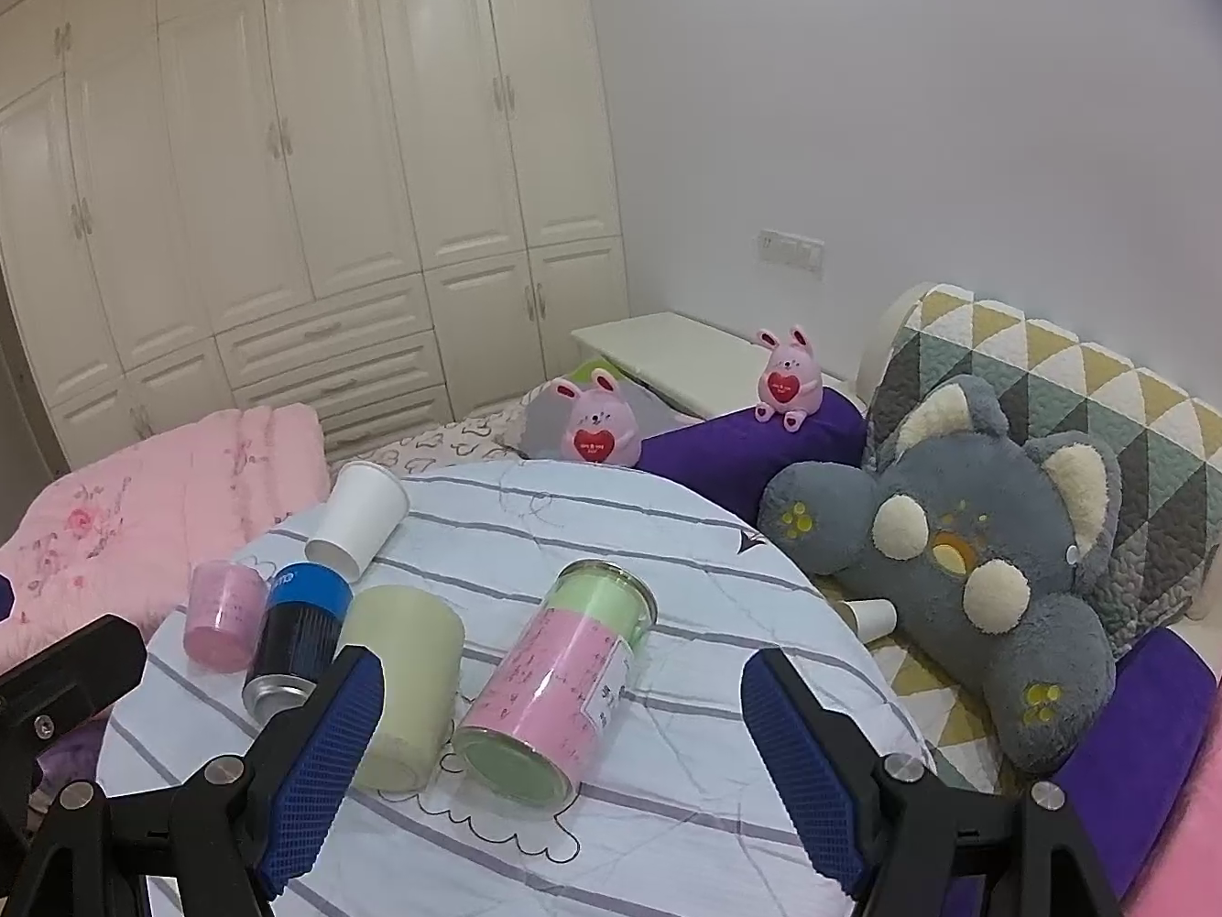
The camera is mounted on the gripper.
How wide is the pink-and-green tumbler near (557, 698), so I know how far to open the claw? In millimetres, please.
About 62 millimetres.

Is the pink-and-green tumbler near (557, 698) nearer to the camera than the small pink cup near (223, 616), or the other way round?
The pink-and-green tumbler.

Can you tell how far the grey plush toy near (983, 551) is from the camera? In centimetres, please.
About 57.2 centimetres.

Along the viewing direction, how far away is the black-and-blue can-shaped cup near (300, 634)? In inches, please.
About 12.6 inches.

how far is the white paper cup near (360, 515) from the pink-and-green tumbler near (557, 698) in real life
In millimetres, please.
About 262 millimetres.

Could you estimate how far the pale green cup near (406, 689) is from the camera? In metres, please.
About 0.283 metres.

